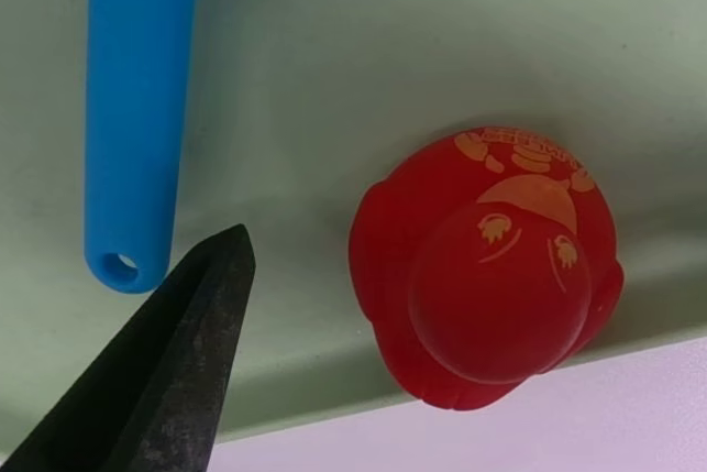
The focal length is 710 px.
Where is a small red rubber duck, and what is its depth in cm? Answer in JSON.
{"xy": [483, 236], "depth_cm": 9.9}
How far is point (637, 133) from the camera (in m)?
0.123
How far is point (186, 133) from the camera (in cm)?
12.6
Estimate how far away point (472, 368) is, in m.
0.104
